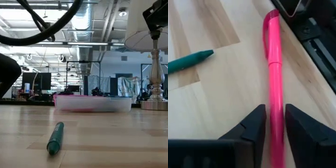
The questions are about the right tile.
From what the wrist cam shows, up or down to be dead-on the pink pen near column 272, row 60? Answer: Up.
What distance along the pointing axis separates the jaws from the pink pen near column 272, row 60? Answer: 0.2 in.
